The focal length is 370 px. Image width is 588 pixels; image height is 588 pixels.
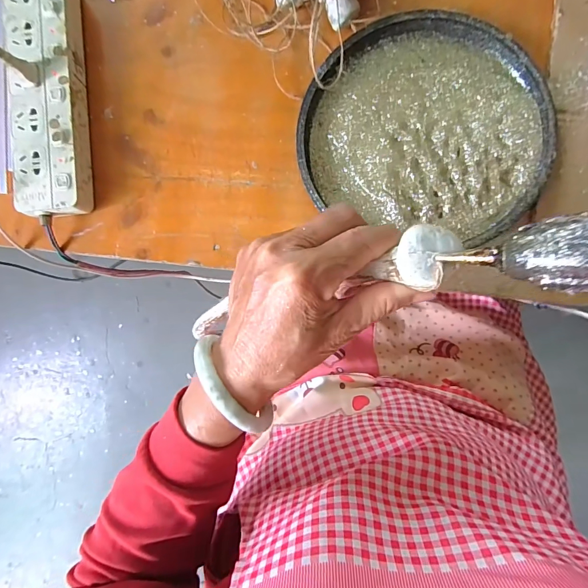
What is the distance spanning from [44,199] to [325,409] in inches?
13.92

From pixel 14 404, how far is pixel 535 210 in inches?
51.09

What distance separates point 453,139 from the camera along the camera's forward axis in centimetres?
36.1

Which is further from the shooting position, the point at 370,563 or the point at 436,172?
the point at 436,172

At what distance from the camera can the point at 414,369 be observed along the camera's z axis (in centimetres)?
41.7

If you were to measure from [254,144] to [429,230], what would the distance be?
0.876 ft

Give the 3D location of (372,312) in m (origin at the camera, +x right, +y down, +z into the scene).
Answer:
(0.043, 0.010, 0.205)

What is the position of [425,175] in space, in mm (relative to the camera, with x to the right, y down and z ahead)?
(128, -115, 362)

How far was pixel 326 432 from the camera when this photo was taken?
33.2 cm

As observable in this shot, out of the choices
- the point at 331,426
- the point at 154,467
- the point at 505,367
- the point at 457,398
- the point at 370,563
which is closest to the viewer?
the point at 370,563

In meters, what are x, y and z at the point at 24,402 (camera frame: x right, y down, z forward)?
(-0.757, 0.305, 1.054)

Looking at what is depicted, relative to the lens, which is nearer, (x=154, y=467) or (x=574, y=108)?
(x=154, y=467)

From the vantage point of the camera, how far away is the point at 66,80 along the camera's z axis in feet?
1.265

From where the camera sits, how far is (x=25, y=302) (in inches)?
40.94

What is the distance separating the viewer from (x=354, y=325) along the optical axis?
0.205m

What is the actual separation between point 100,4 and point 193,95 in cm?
15.7

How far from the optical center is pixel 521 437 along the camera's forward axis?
379 mm

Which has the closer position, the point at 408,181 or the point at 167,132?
the point at 408,181

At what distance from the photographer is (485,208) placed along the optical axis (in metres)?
0.354

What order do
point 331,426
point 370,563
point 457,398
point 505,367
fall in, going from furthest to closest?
point 505,367
point 457,398
point 331,426
point 370,563

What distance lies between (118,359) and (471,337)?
3.061 ft

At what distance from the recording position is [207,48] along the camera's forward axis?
39.7 centimetres

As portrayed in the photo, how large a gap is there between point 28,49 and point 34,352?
3.021 ft
